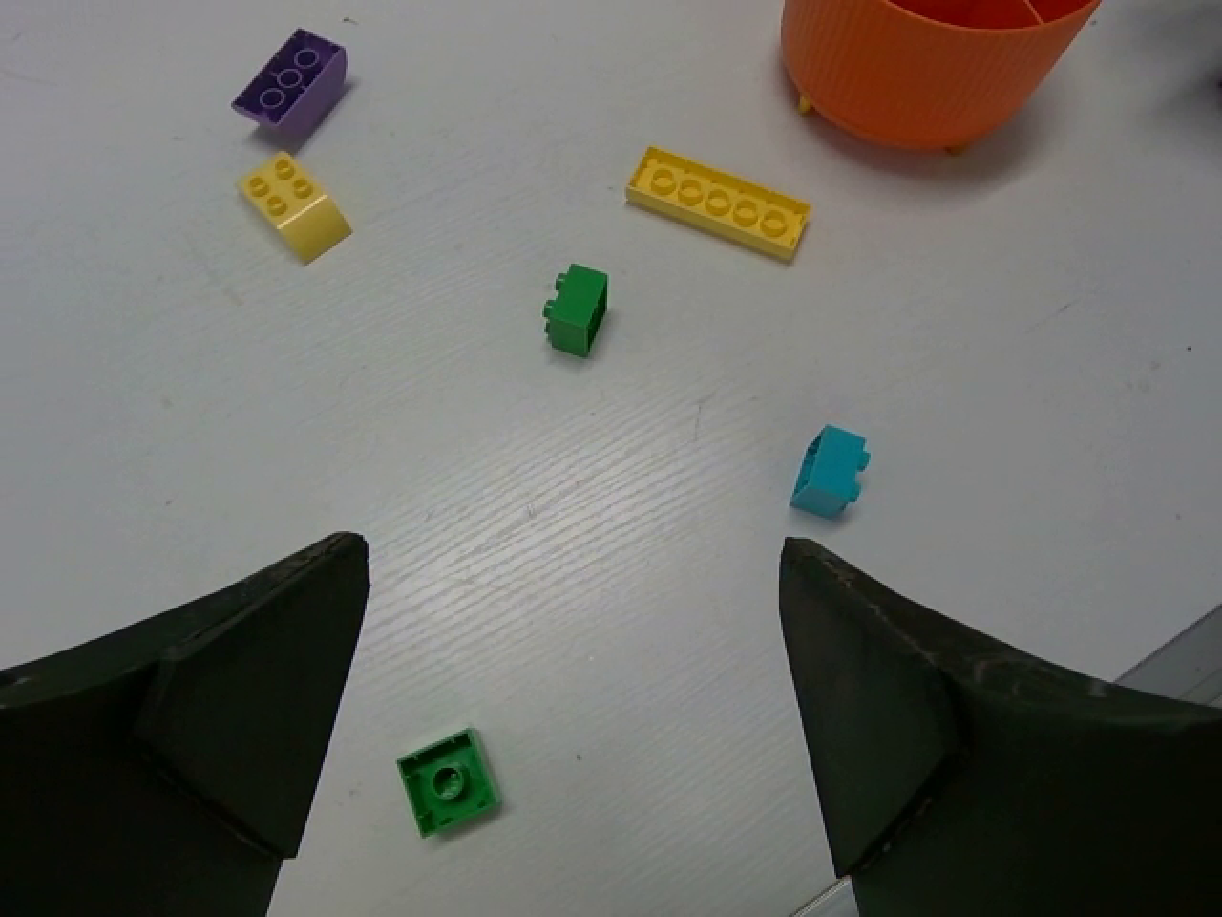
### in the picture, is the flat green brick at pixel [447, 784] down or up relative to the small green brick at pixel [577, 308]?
Down

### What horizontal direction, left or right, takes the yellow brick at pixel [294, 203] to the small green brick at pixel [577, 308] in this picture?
Right

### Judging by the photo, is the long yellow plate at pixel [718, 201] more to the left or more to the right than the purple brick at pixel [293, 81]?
Right

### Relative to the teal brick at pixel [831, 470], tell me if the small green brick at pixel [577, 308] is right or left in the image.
Left

